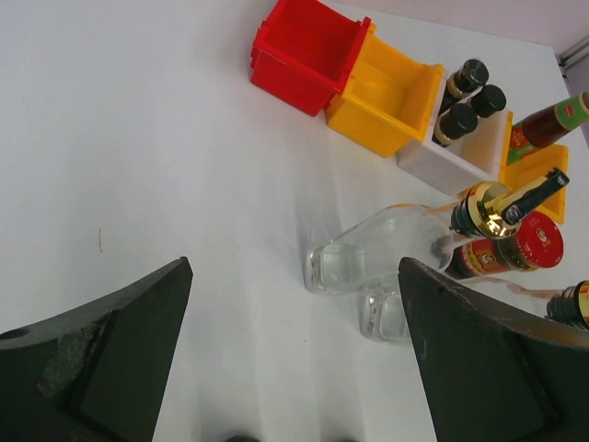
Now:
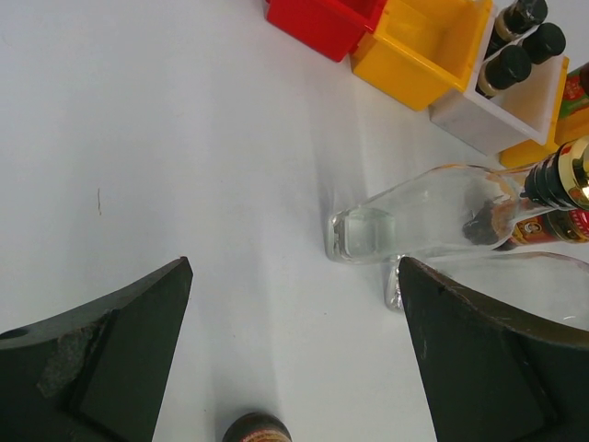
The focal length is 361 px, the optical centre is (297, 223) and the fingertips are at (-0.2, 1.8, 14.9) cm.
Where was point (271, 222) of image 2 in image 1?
[255, 257]
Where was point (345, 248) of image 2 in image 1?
[321, 278]
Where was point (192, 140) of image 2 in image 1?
[184, 185]
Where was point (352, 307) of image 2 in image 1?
[329, 334]
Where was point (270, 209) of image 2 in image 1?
[253, 246]
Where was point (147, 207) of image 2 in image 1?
[143, 245]
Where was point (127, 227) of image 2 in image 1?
[124, 263]
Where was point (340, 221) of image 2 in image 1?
[316, 256]
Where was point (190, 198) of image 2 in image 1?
[182, 236]
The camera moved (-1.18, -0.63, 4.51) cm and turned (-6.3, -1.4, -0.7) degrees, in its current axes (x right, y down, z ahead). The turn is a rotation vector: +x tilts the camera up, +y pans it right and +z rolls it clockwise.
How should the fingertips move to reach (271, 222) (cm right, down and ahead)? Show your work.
Same point in image 1: (255, 257)
Lens distortion: small
Without the rotation = (255, 257) rotated by (6.3, 1.4, 0.7) degrees = (264, 217)
Disparity in x = 264 − 271 = -7 px, too small to triangulate
Depth by eye ≈ 37.9 cm
Right of the camera = (x − centre x) × depth ÷ focal length = (271 − 297) × 37.9 ÷ 361 = -2.7 cm
Down from the camera = (y − centre y) × depth ÷ focal length = (222 − 223) × 37.9 ÷ 361 = -0.1 cm
From the fingertips = (right, down, depth) − fingertips = (-2.7, -0.1, 37.9) − (-0.2, 1.8, 14.9) = (-2.5, -1.9, 23.0) cm
Would the fingertips close on that exact spot? no
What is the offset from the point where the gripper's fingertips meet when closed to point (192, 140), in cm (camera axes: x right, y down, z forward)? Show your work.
Same point in image 1: (184, 185)
Lens distortion: small
Without the rotation = (184, 185) rotated by (6.3, 1.4, 0.7) degrees = (192, 143)
Disparity in y = 143 − 140 = 3 px, too small to triangulate
Depth by eye ≈ 36.8 cm
Right of the camera = (x − centre x) × depth ÷ focal length = (192 − 297) × 36.8 ÷ 361 = -10.7 cm
Down from the camera = (y − centre y) × depth ÷ focal length = (140 − 223) × 36.8 ÷ 361 = -8.5 cm
From the fingertips = (right, down, depth) − fingertips = (-10.7, -8.5, 36.8) − (-0.2, 1.8, 14.9) = (-10.5, -10.3, 21.9) cm
Would the fingertips close on that exact spot? no
